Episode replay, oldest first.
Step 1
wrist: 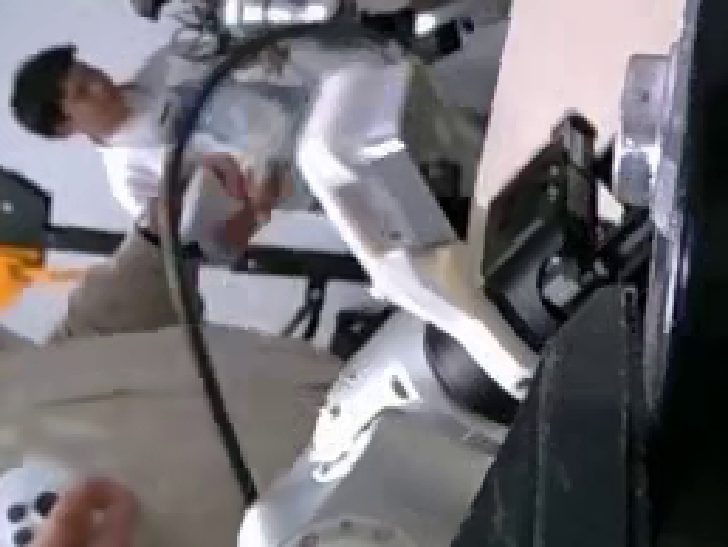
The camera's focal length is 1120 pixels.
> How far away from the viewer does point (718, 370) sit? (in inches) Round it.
Approximately 3in.
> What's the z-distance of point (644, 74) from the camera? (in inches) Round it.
Approximately 4in.
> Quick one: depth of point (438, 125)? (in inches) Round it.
Approximately 11in.
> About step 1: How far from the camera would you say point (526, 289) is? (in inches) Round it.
Approximately 11in.
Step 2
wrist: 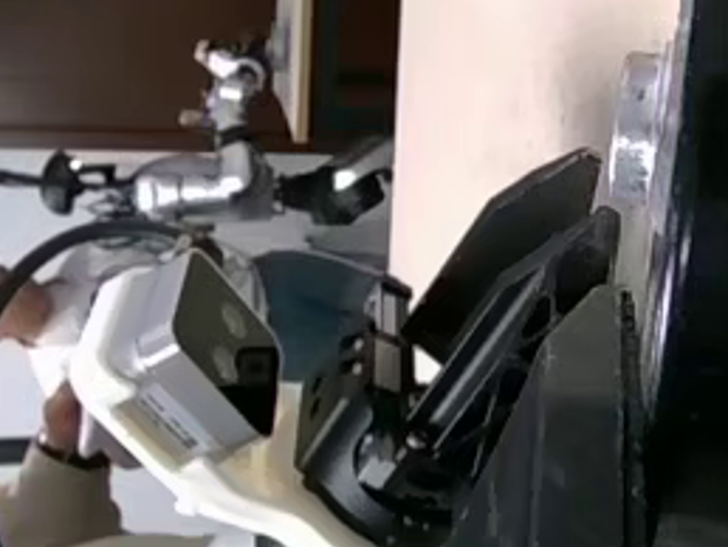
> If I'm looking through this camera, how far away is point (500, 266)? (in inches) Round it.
Approximately 11in.
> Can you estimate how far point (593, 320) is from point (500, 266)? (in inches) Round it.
Approximately 7in.
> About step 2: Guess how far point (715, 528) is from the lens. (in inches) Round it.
Approximately 3in.
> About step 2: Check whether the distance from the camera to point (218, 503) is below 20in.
Yes.
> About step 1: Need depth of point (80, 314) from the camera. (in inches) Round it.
Approximately 41in.
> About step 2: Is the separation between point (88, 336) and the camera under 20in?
Yes.
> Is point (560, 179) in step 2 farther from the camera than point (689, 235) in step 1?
Yes.
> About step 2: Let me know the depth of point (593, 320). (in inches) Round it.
Approximately 4in.
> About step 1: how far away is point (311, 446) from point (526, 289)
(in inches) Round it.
Approximately 4in.
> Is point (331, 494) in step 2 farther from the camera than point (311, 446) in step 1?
No.
